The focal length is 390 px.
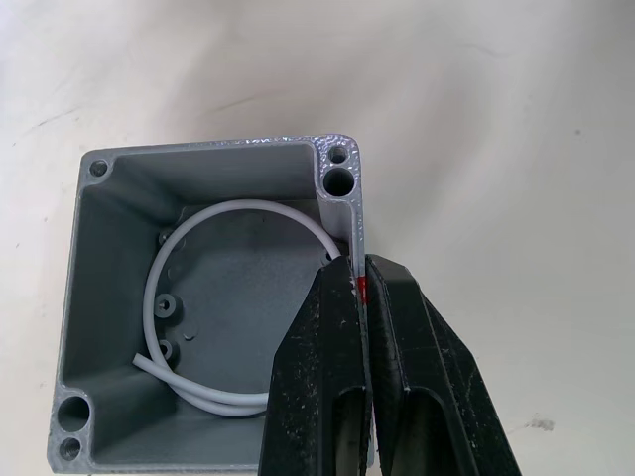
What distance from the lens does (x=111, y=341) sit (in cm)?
10.4

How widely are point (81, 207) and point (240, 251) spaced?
45mm

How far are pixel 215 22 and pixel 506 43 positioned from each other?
115 mm

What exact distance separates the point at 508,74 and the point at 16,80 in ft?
0.661

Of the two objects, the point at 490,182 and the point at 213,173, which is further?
the point at 490,182

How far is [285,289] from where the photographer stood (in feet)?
0.390

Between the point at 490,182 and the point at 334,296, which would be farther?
the point at 490,182

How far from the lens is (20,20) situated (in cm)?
17.7

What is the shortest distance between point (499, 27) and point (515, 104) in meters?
0.033

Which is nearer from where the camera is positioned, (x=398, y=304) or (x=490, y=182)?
(x=398, y=304)

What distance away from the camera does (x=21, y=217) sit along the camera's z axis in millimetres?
150

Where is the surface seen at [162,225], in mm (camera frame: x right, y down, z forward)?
(-50, -4, 125)

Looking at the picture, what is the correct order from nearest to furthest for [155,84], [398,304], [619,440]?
1. [398,304]
2. [619,440]
3. [155,84]

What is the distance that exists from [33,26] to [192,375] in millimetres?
174

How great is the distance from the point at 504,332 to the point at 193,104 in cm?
13.7

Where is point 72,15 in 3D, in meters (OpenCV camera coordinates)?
(-0.111, -0.099, 0.174)

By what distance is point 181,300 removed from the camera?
0.122 meters

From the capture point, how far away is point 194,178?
111 mm

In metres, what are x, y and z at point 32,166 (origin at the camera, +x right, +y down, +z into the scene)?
(-0.116, -0.028, 0.155)

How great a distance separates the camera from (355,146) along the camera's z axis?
0.306ft

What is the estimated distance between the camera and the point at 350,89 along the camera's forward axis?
144 millimetres

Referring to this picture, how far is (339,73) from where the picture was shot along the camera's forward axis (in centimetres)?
14.7

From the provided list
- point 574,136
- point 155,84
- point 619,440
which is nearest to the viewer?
point 619,440
